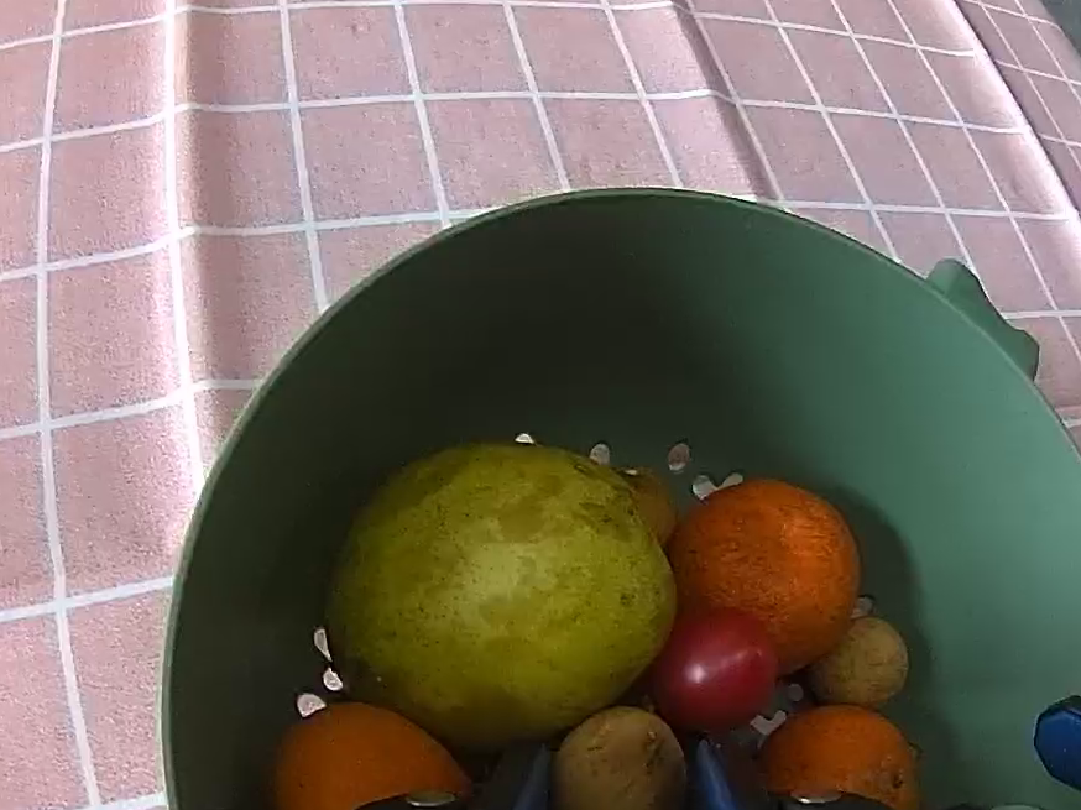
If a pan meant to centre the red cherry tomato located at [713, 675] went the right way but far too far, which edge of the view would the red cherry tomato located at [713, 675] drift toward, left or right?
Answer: left
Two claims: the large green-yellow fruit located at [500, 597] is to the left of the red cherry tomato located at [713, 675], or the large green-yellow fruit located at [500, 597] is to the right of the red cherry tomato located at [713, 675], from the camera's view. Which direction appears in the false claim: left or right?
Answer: right
